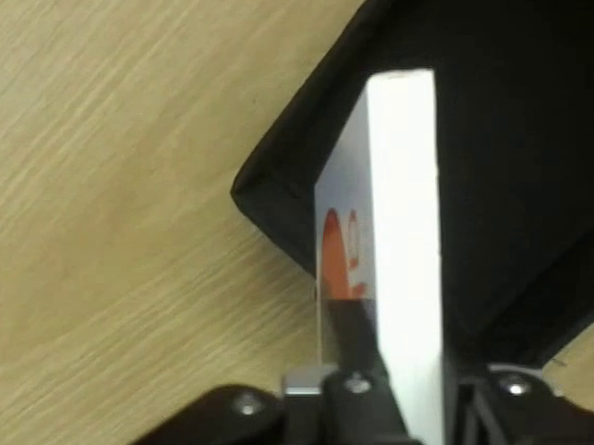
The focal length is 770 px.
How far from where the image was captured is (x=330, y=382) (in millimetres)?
130

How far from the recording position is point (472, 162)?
0.352 meters

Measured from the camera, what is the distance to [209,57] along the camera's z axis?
364 millimetres

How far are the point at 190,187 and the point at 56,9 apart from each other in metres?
0.106

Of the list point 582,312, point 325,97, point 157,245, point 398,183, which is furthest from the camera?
point 157,245

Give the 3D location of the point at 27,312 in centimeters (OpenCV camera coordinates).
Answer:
(-15.1, 5.1, 42.3)

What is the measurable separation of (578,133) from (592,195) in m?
0.029

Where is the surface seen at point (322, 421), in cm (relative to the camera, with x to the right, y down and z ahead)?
(0.4, 3.2, 12.4)

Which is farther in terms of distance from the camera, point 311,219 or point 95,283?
point 95,283

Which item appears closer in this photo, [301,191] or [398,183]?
[398,183]

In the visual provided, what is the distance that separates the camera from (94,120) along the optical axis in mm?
383

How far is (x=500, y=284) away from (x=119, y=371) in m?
0.210

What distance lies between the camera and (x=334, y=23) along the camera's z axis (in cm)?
35.0

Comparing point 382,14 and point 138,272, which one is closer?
point 382,14

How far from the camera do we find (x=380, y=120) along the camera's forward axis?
0.153 metres

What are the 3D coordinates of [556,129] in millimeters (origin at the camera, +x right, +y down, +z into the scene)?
(112, -40, 344)

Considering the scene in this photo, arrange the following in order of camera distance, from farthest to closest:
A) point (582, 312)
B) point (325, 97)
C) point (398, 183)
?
point (325, 97) > point (582, 312) > point (398, 183)

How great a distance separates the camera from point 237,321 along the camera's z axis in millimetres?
402

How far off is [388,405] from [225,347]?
29.3cm

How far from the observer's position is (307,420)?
126mm

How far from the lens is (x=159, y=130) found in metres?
0.378

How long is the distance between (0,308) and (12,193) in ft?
0.230

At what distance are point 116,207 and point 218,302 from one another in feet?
0.236
